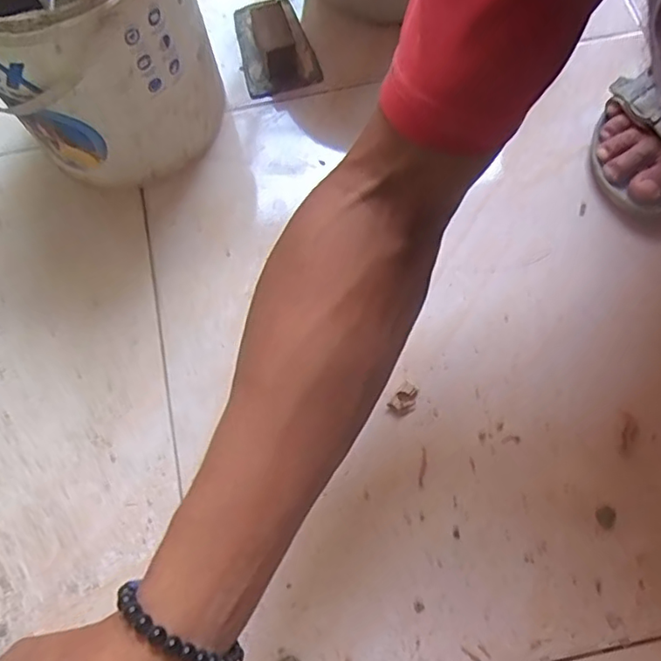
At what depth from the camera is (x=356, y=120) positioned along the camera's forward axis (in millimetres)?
531

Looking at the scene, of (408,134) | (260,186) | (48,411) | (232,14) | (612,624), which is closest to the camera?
(408,134)

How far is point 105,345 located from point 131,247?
90 millimetres

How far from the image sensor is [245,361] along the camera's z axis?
299mm

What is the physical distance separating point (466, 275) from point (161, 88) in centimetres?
28.0

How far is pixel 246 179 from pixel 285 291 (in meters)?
0.25

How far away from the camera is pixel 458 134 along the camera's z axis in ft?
0.89

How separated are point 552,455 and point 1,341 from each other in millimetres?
448

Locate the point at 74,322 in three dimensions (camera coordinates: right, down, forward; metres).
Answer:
(-0.212, -0.007, 0.477)

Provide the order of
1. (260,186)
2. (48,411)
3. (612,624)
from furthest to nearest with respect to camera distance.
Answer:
(260,186)
(48,411)
(612,624)

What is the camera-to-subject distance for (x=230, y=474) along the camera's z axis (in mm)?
267

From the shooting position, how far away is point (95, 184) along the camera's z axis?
1.624 ft

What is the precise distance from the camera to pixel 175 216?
50.5cm

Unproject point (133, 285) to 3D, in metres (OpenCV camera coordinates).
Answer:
(-0.169, -0.039, 0.491)

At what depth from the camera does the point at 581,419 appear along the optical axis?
44.3 centimetres

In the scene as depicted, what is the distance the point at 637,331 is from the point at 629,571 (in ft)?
0.60

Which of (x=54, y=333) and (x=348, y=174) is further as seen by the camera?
(x=54, y=333)

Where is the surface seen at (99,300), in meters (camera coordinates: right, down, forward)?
(-0.194, -0.025, 0.482)

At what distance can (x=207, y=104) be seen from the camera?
1.572 ft

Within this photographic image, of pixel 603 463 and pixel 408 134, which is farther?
pixel 603 463

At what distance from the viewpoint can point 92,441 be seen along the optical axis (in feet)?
1.48

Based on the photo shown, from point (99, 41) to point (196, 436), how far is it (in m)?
0.29

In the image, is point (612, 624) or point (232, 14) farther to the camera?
point (232, 14)
